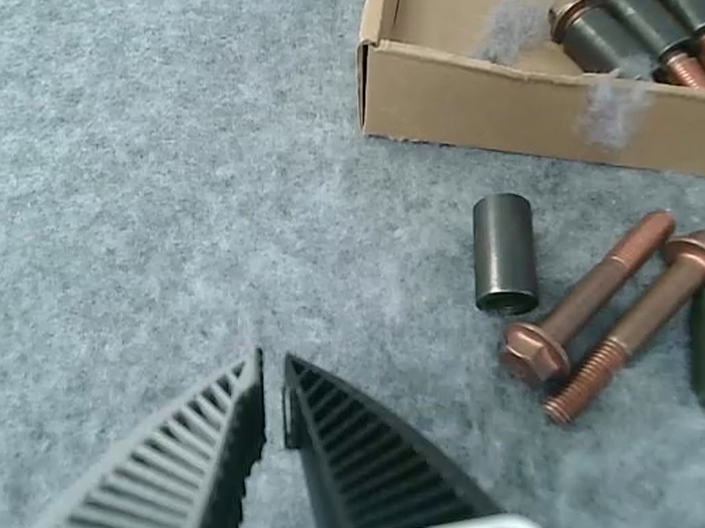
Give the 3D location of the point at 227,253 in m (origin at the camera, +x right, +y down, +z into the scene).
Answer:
(-0.042, -0.004, 0.202)

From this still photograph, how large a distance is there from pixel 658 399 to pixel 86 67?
23.6 centimetres

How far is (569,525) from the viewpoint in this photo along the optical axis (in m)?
0.166

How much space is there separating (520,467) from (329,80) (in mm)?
155

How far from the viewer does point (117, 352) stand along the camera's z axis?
0.613 feet

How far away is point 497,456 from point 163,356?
0.103m

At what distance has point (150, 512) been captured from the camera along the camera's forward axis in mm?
85

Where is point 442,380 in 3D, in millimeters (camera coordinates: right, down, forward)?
(27, 35, 183)

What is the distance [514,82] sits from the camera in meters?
0.198

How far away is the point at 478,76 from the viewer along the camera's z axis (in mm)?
198

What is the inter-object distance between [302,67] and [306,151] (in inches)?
1.67

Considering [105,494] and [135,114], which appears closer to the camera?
[105,494]

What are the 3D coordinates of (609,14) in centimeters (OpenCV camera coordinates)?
(9.9, -9.6, 24.2)

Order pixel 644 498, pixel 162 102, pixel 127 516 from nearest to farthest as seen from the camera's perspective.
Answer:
pixel 127 516 → pixel 644 498 → pixel 162 102

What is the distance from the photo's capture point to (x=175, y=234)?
20.5cm

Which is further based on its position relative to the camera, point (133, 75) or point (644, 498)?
point (133, 75)

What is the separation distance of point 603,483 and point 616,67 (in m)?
0.149

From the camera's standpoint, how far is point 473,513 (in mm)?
85

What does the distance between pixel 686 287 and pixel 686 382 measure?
1.10 inches

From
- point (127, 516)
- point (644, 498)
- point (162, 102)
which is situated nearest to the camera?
point (127, 516)

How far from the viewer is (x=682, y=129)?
20.5 cm

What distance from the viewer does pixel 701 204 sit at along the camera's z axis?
0.215 metres
